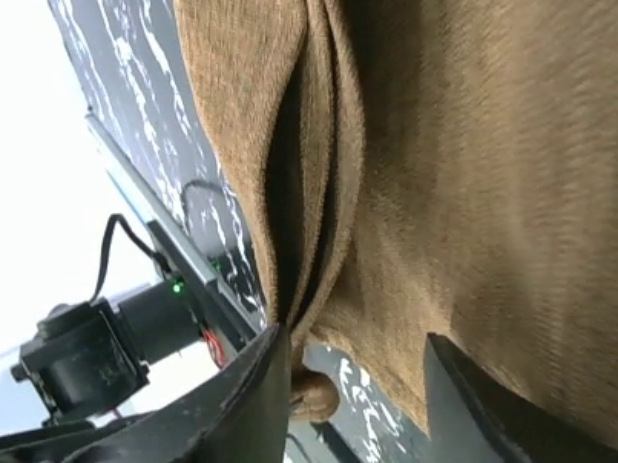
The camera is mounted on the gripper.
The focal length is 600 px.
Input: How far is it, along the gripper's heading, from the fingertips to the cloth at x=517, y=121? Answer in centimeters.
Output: 0.8 cm.
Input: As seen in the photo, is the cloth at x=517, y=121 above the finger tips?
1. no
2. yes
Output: 2.
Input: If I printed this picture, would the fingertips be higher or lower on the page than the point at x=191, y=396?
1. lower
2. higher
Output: 2.
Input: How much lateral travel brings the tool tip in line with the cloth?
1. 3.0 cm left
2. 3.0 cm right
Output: 2.
